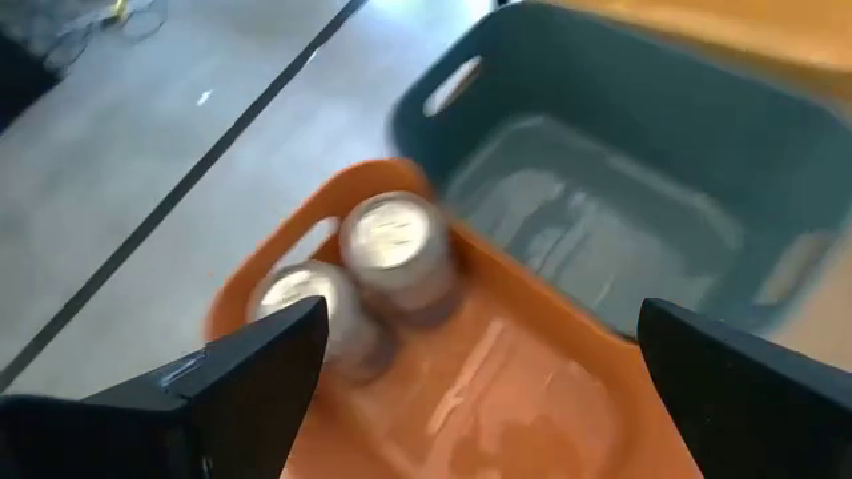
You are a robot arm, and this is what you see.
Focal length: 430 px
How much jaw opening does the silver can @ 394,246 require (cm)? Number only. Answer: 6.5
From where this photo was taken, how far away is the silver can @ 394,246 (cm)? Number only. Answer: 27.1
